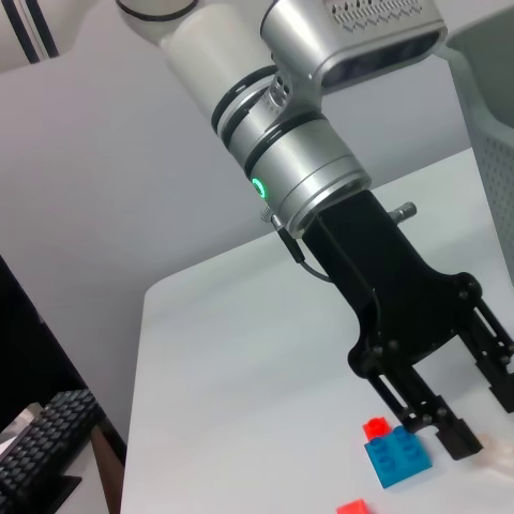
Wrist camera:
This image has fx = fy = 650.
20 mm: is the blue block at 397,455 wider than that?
yes
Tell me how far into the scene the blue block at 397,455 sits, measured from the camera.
39.2 cm
